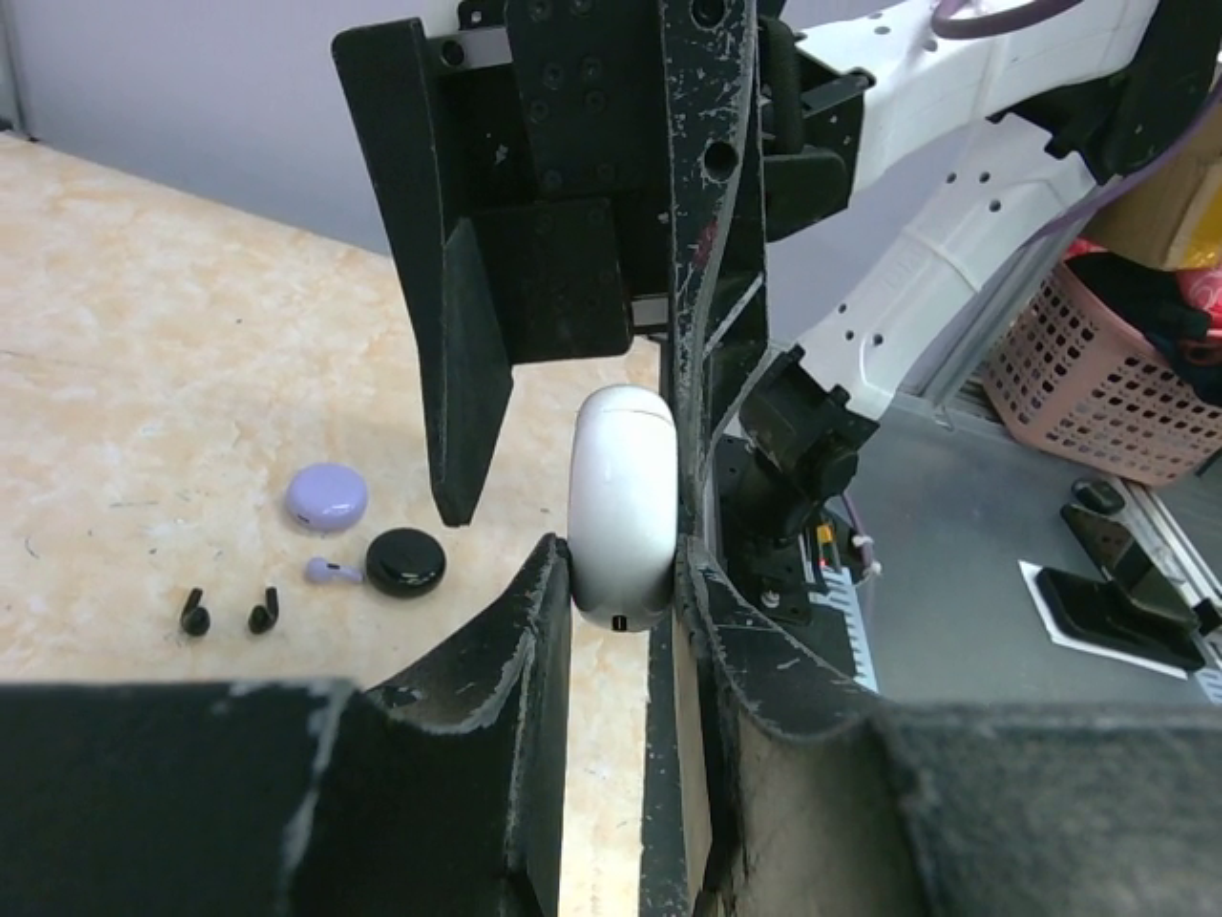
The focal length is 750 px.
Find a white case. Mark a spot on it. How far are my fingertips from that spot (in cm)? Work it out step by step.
Where the fingertips would meet: at (625, 556), depth ≈ 14.9 cm
White case: at (621, 507), depth ≈ 13.1 cm
Forward = object depth - fingertip depth = 13.1 - 14.9 = -1.8 cm
Right of the fingertips ≈ -0.1 cm
Down from the fingertips ≈ -1.1 cm
Straight-line distance = √(forward² + right² + down²) = √((-1.8)² + (-0.1)² + (-1.1)²) = 2.1 cm
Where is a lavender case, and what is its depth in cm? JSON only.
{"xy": [325, 495], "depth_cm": 47.4}
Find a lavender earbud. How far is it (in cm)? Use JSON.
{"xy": [329, 568], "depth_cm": 44.8}
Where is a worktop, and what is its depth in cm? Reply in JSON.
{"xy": [153, 344], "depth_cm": 54.7}
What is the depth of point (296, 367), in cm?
58.0
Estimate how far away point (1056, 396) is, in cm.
81.5
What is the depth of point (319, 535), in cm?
47.3
